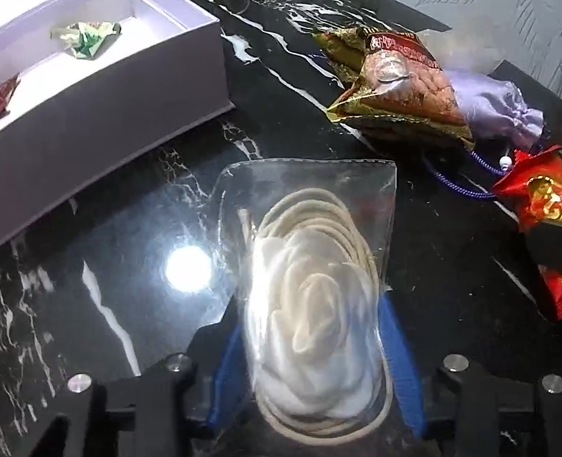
The spot at (146, 80) sits 14.6 centimetres from the camera.
The spot at (146, 77) sits 14.5 centimetres from the camera.
The dark marble-patterned table at (53, 311) sits 12.8 centimetres from the camera.
